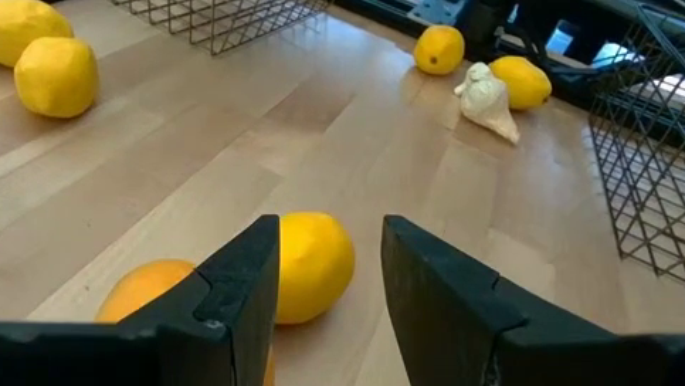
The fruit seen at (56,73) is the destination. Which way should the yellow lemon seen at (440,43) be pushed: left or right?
left
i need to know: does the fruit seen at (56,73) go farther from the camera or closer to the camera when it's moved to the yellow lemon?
farther
